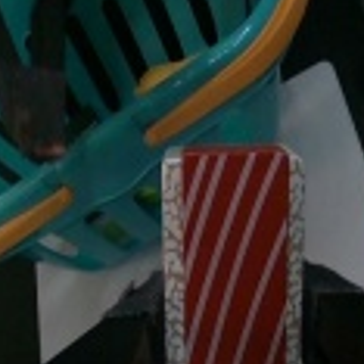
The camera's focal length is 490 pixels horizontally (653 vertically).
Prompt: Does the spot at (259, 306) appear closer to the camera than the spot at (110, 182) in this picture?
A. Yes
B. No
Response: A. Yes

Prompt: Between the spot at (98, 209) and the spot at (113, 60), which is nearer the lens?
A. the spot at (113, 60)
B. the spot at (98, 209)
Response: B. the spot at (98, 209)

Prompt: Depth reading at the spot at (110, 104)?
A. 0.449 metres
B. 0.810 metres
C. 0.249 metres
Response: A. 0.449 metres

Prompt: What's the straight distance from the spot at (110, 104) over to the spot at (113, 60)?
A. 0.032 metres
B. 0.016 metres
Response: A. 0.032 metres

Prompt: Looking at this photo, what's the depth of the spot at (151, 67)?
A. 0.926 metres
B. 0.439 metres
C. 1.952 metres
Response: B. 0.439 metres

